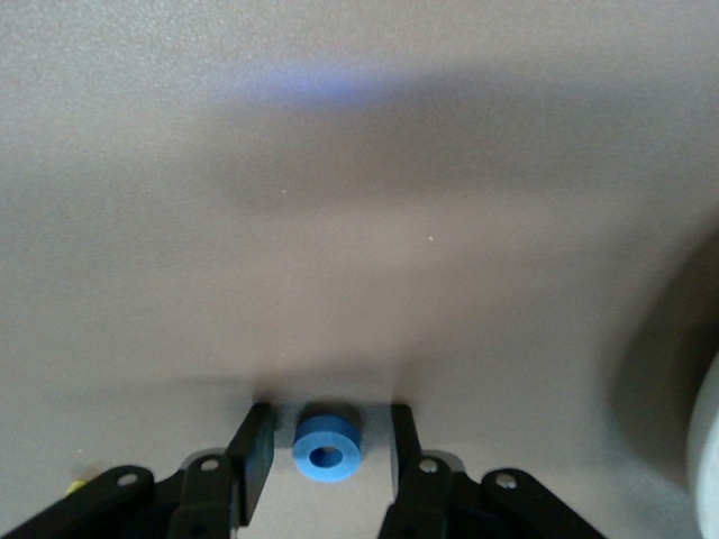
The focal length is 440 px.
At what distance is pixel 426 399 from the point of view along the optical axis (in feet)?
0.501

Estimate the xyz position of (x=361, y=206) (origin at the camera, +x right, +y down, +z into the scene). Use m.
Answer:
(0.000, -0.019, 0.125)

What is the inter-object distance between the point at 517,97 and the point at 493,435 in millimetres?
116

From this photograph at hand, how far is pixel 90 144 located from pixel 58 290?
4.9 centimetres

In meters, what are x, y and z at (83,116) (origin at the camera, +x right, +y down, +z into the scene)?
(-0.074, -0.041, 0.115)

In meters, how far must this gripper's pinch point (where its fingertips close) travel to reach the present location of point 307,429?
0.015

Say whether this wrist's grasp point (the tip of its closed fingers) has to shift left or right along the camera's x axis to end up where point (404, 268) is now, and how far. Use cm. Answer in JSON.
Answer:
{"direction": "right", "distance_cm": 2.4}

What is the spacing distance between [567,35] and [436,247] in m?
0.064

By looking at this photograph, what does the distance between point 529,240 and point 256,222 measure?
0.081 meters

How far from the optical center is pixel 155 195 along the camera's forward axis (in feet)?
0.406

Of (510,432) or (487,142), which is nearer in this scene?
(487,142)

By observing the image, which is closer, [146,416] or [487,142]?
[487,142]

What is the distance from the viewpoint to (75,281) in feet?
0.441

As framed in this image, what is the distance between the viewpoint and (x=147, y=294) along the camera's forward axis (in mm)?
136

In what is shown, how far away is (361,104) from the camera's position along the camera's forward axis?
11.4 cm

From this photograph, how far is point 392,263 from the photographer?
132 millimetres

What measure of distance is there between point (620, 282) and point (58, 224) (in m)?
0.171

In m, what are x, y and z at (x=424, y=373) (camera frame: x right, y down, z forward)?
(0.021, 0.035, 0.148)

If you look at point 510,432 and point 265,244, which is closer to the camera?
point 265,244

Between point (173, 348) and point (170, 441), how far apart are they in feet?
0.138

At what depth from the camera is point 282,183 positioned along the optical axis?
0.401 feet

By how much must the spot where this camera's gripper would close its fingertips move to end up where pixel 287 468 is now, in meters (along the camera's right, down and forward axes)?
(-0.018, 0.016, 0.003)

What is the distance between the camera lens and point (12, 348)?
0.474ft

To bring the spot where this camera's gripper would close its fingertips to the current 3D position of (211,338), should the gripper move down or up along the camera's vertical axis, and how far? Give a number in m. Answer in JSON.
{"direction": "up", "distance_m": 0.038}

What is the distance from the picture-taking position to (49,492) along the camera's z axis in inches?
6.76
